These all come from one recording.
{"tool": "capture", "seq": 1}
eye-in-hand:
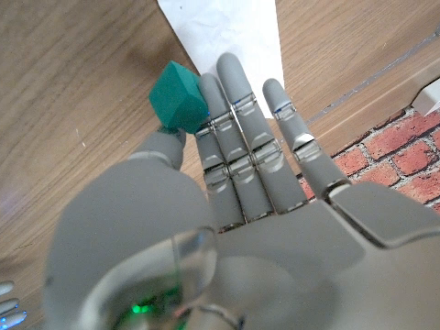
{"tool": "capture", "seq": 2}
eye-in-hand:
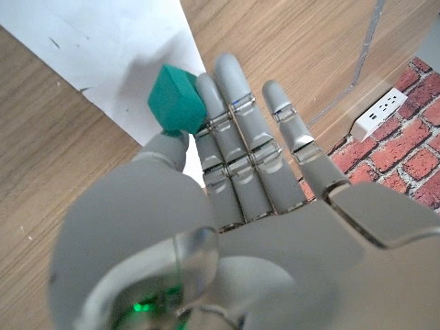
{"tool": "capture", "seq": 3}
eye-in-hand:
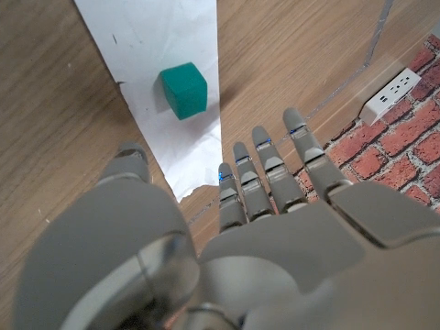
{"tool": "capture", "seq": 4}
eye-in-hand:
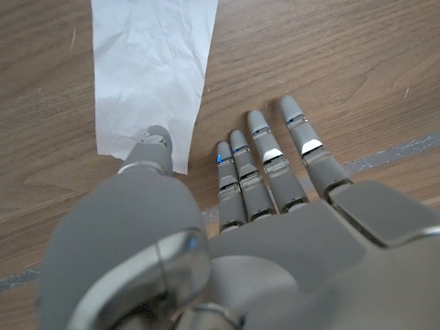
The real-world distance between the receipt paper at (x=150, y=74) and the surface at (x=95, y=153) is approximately 0.08 m.
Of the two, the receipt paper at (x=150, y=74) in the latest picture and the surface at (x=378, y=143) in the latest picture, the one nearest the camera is the receipt paper at (x=150, y=74) in the latest picture.
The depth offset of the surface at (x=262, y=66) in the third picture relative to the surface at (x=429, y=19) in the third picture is -0.16 m.
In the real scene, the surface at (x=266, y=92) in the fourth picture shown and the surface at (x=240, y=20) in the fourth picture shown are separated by 0.05 m, point to point.
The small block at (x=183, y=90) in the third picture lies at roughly 0.14 m from the camera.
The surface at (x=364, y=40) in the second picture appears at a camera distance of 0.28 m.
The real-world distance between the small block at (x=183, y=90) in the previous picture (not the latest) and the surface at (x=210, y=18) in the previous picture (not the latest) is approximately 0.05 m.
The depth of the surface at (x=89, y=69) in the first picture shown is 0.15 m.
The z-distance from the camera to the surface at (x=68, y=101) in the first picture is 0.17 m.
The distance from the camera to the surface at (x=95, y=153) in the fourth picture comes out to 0.19 m.
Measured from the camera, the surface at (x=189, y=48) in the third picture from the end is 0.15 m away.
